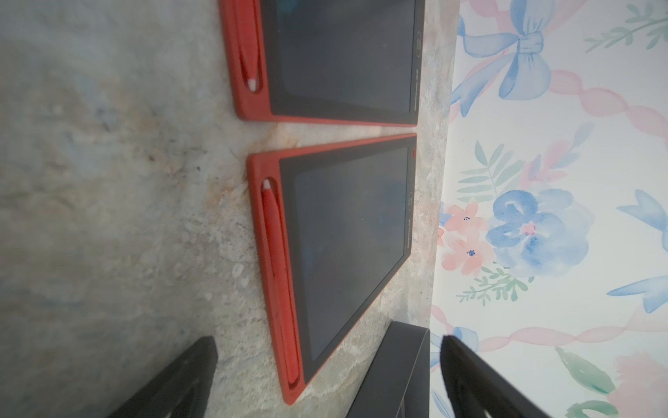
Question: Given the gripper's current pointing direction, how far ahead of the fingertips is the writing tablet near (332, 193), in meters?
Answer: 0.081 m

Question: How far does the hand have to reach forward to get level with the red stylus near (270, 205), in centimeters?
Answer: 3.9 cm

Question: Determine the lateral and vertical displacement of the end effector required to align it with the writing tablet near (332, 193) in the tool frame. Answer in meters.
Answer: 0.002 m to the right / 0.029 m up

